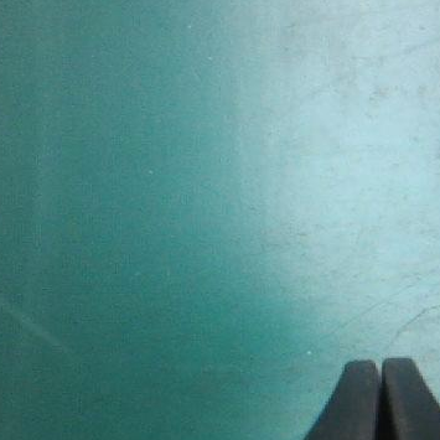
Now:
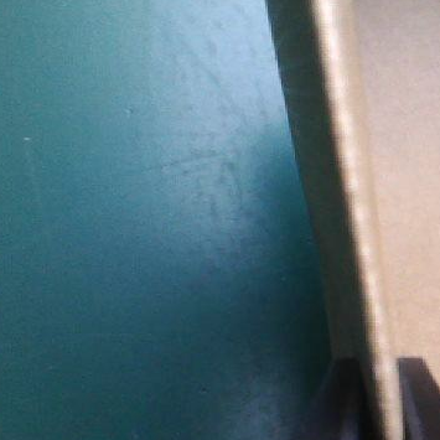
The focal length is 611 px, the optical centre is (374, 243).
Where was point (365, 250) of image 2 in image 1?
moved
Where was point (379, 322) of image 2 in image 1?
moved
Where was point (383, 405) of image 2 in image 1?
moved
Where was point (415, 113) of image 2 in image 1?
out of view
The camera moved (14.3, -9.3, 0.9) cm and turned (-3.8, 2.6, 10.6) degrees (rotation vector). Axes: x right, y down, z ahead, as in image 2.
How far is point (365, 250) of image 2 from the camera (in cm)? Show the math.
Match in image 1: it moved, so can't triangulate
Depth by eye: about 8.4 cm
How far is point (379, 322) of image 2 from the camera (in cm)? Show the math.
Match in image 1: it moved, so can't triangulate
Depth by eye: about 8.6 cm
